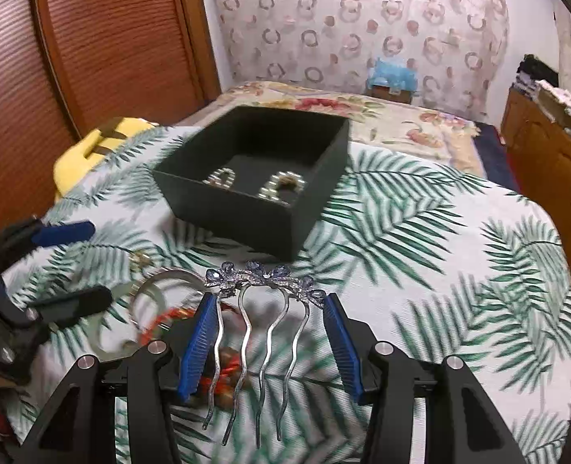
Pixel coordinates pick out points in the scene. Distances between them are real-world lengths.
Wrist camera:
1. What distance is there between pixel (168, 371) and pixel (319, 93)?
Approx. 1361 millimeters.
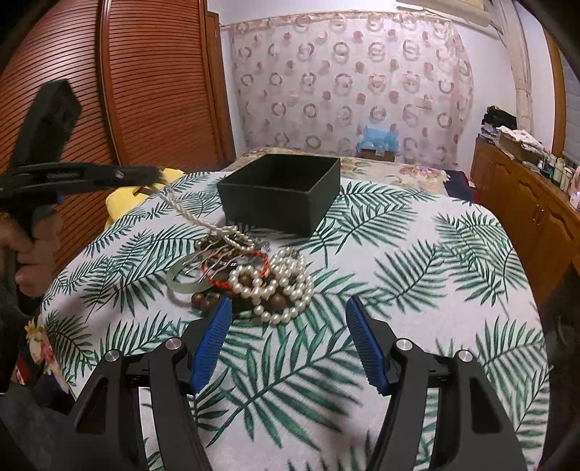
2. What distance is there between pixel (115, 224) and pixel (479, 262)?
Approx. 601 millimeters.
